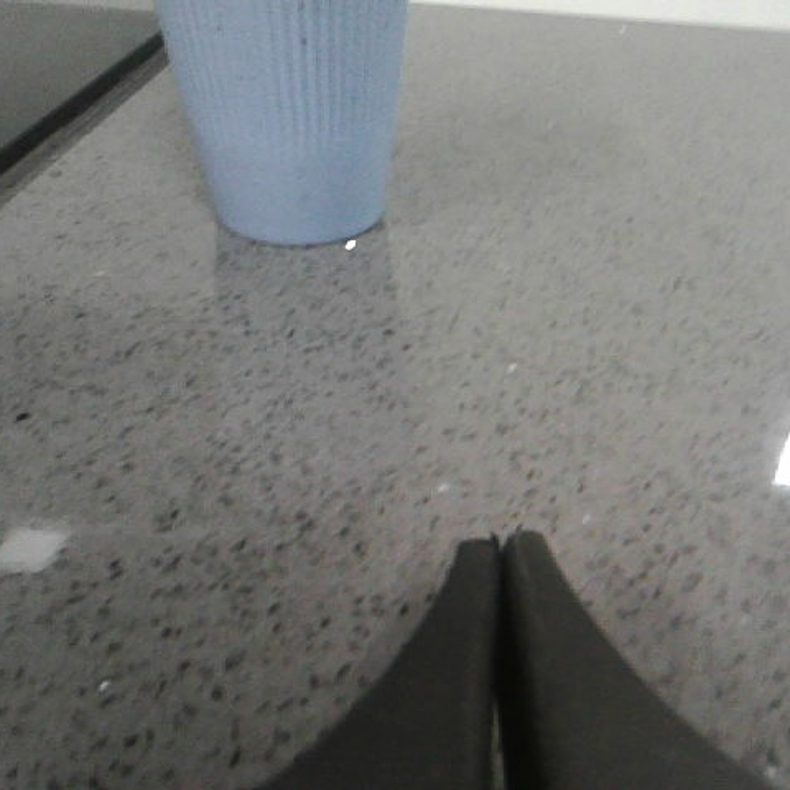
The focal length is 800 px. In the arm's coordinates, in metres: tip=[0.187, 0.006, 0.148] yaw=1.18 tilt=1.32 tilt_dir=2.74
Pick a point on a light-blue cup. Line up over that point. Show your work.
Light-blue cup: pixel (290, 83)
Spot straight below the gripper: (509, 725)
Offset right in the image ≈ -0.058 m
Offset up in the image ≈ 0.149 m
Image right, in the arm's axes = (cos(yaw), sin(yaw)) = (cos(1.18), sin(1.18)) = (0.381, 0.925)
Image up, in the arm's axes = (-sin(yaw), cos(yaw)) = (-0.925, 0.381)
Move = offset right · image right + offset up · image up = -0.058 · (0.381, 0.925) + 0.149 · (-0.925, 0.381) = (-0.160, 0.003) m
Goal = tip + move = (0.187, 0.006) + (-0.160, 0.003) = (0.027, 0.009) m
Distance to move = √((-0.160)² + 0.003²) = 0.160 m
Lined up to begin with (within 0.02 m)? 0.160 ≥ 0.02, so no
